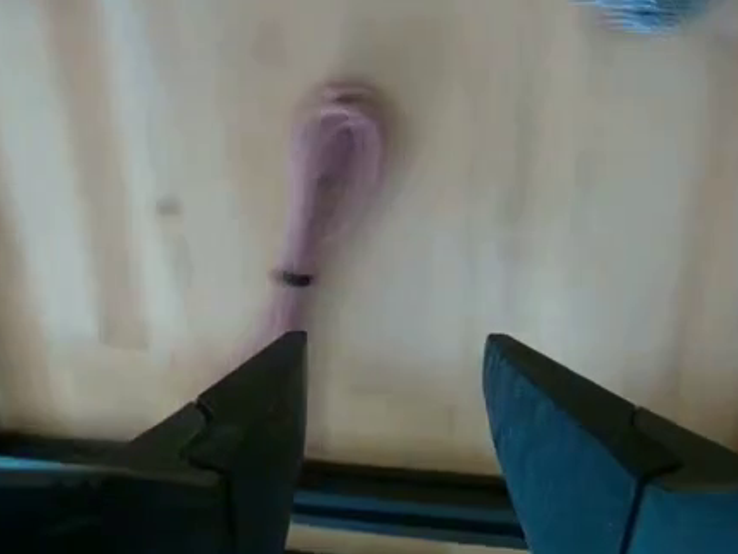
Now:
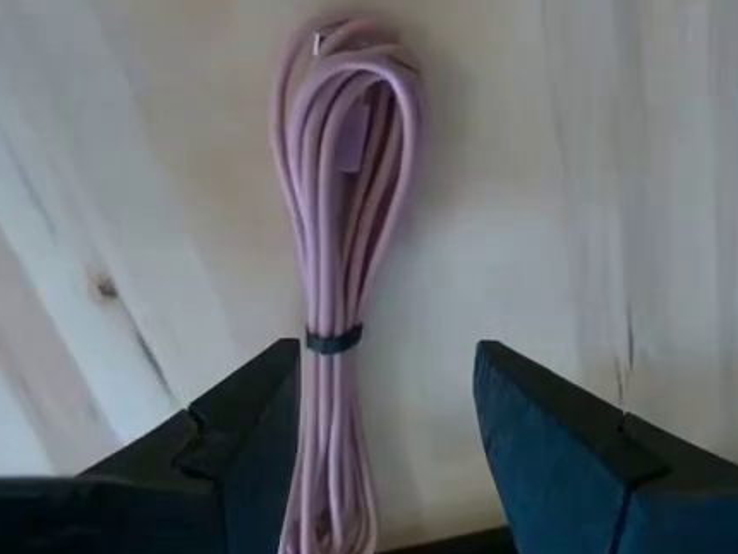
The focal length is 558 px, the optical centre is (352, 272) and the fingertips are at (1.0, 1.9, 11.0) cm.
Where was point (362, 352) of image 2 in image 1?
[313, 299]
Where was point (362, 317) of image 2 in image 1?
[317, 274]
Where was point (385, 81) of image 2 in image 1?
[355, 126]
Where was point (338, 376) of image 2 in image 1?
[291, 306]
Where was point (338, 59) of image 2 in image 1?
[335, 105]
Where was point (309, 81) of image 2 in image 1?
[313, 113]
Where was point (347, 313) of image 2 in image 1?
[306, 264]
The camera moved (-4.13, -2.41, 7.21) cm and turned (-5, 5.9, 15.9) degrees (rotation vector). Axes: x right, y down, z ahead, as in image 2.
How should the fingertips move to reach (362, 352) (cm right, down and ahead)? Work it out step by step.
In image 1: (313, 299)
Lens distortion: small
With the camera's turn undone = (313, 299) rotated by (5, -5.9, -15.9) degrees = (258, 269)
Shift in x = 258 - 362 = -104 px
Pixels from centre = 258 - 352 = -94 px
Depth = (focal length × move right - pixels from centre × move ahead) / shift = (558 × (-4.13) - (-94) × 7.21) / (-104) = (-2304.54 - (-677.74)) / (-104) = -1626.8 / (-104) = 15.6 cm
Right of the camera = (x - centre x) × depth / focal length = (362 - 352) × 15.6 / 558 = 0.3 cm
Down from the camera = (y - centre y) × depth / focal length = (352 - 272) × 15.6 / 558 = 2.2 cm
From the fingertips = (right, down, depth) - fingertips = (0.3, 2.2, 15.6) - (1.0, 1.9, 11.0) = (-0.7, 0.3, 4.6) cm
Between the fingers? no
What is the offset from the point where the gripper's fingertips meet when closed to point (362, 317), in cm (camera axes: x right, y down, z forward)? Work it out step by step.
In image 1: (317, 274)
Lens distortion: small
With the camera's turn undone = (317, 274) rotated by (5, -5.9, -15.9) degrees = (254, 243)
Shift in x = 254 - 362 = -108 px
Pixels from centre = 254 - 352 = -98 px
Depth = (focal length × move right - pixels from centre × move ahead) / shift = (558 × (-4.13) - (-98) × 7.21) / (-108) = (-2304.54 - (-706.58)) / (-108) = -1597.96 / (-108) = 14.8 cm
Right of the camera = (x - centre x) × depth / focal length = (362 - 352) × 14.8 / 558 = 0.3 cm
Down from the camera = (y - centre y) × depth / focal length = (317 - 272) × 14.8 / 558 = 1.2 cm
From the fingertips = (right, down, depth) - fingertips = (0.3, 1.2, 14.8) - (1.0, 1.9, 11.0) = (-0.7, -0.7, 3.8) cm
Between the fingers? no
